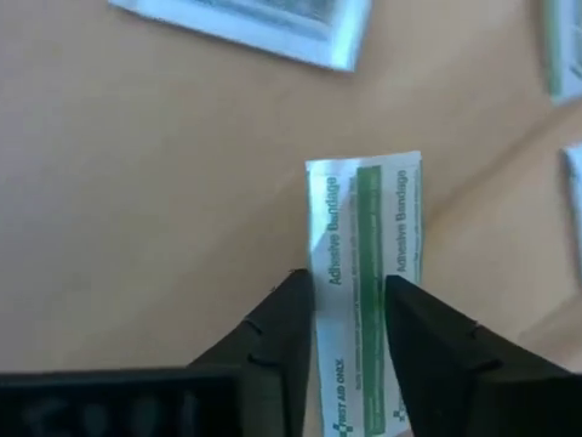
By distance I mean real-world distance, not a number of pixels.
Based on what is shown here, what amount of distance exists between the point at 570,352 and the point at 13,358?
0.168 metres

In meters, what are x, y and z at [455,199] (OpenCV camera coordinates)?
(0.047, -0.005, 0.108)

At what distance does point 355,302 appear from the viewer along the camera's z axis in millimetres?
110

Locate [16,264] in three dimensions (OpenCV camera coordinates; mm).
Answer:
(-68, 11, 101)

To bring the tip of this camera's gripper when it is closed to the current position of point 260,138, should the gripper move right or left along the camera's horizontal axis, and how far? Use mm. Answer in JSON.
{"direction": "left", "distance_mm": 25}

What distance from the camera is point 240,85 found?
0.314 feet

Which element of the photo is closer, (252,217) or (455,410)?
(455,410)

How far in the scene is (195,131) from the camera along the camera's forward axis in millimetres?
97

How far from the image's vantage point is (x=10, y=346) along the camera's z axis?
106mm

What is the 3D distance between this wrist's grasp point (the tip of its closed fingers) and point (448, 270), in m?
0.030

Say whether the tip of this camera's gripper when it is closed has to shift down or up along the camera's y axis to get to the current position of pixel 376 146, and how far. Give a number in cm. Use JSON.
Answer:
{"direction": "up", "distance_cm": 3.9}

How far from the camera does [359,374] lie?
11.6cm

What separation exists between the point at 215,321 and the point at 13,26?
0.083 meters

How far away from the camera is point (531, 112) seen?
4.10 inches

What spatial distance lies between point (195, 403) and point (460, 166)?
94 mm

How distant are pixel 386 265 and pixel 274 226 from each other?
0.109ft

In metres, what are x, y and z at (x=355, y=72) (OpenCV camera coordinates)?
(0.016, -0.036, 0.097)

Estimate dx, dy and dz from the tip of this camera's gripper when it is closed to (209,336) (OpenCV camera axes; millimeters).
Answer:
(-40, 13, 2)

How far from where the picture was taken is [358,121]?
100 mm

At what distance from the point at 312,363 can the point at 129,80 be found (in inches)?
3.53

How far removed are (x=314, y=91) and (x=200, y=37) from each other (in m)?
0.029

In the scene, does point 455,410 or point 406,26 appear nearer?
point 455,410

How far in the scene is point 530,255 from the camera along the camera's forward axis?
0.115m

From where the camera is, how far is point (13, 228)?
99 mm
